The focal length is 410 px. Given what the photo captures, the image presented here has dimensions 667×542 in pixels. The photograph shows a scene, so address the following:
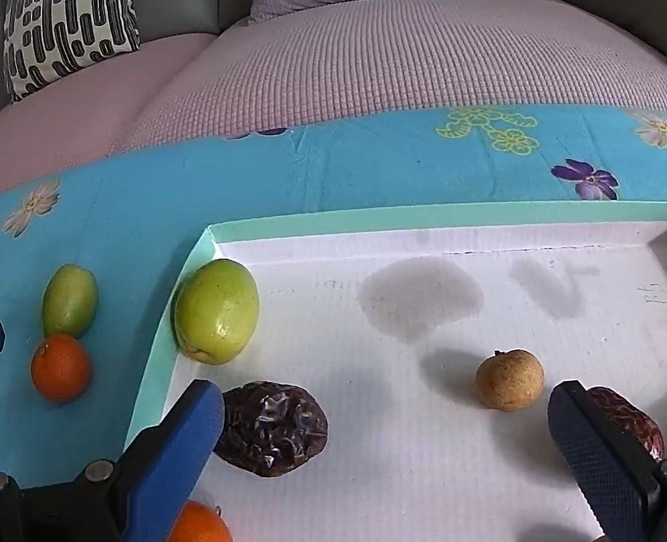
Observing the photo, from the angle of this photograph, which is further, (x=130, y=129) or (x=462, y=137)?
(x=130, y=129)

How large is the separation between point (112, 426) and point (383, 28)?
1.620 ft

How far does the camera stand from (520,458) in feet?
0.44

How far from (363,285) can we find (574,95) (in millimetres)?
304

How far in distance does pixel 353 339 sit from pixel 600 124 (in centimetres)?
26.8

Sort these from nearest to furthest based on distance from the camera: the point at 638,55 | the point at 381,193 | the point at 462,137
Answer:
the point at 381,193 → the point at 462,137 → the point at 638,55

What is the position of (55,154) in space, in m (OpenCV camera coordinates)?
(-0.379, -0.153, 0.443)

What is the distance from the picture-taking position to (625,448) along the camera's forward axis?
65 mm

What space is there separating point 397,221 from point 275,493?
138mm

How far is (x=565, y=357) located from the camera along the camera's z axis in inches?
6.18

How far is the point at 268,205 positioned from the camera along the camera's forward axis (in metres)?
0.26

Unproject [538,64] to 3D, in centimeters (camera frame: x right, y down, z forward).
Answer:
(20.6, -21.7, 34.7)

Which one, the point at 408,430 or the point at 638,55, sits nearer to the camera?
the point at 408,430

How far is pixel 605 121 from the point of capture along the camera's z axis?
0.27m

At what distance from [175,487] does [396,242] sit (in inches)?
6.30

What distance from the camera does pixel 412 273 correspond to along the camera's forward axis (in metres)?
0.20

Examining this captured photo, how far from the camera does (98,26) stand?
61.9 centimetres

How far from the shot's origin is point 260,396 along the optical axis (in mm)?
141

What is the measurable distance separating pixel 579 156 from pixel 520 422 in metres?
0.20

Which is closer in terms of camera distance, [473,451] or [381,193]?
[473,451]

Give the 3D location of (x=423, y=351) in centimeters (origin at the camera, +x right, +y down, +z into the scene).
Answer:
(3.9, 3.6, 17.5)

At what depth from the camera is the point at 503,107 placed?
29.8cm

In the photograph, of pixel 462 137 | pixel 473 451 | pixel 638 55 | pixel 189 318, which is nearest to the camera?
pixel 473 451
